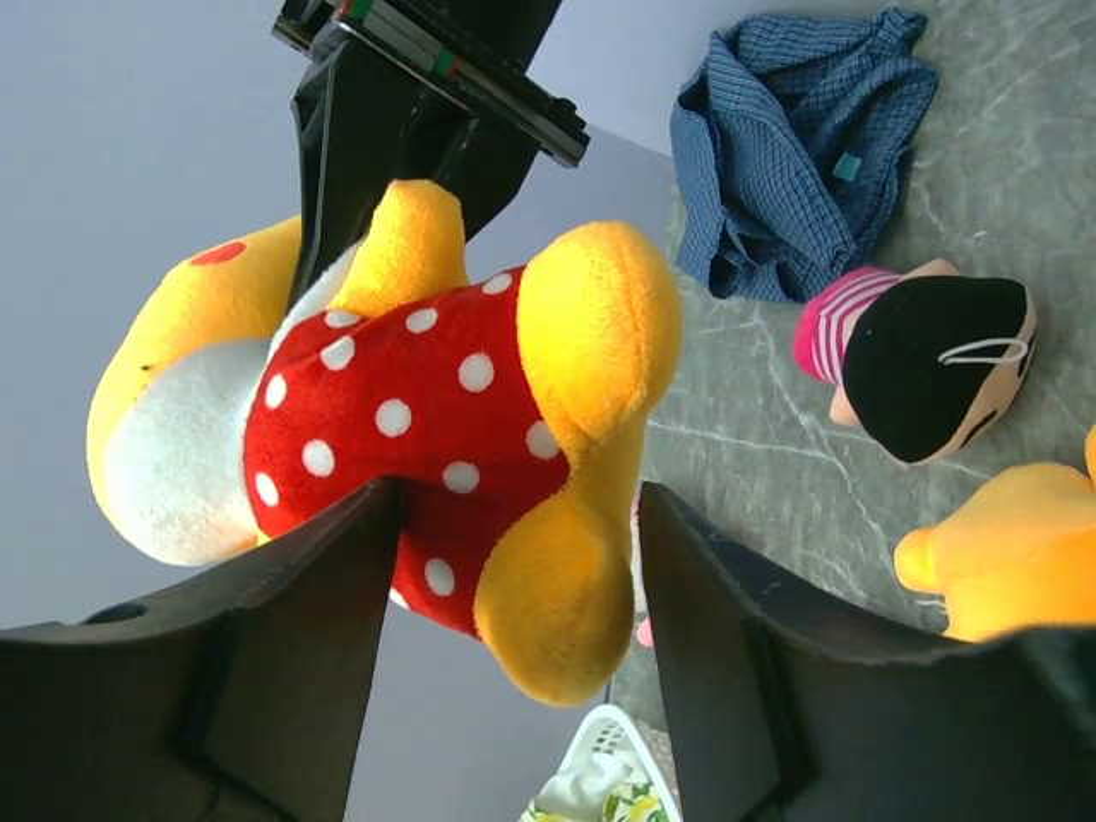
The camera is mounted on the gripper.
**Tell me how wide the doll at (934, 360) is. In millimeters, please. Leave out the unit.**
152

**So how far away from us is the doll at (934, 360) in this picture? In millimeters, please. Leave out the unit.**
369

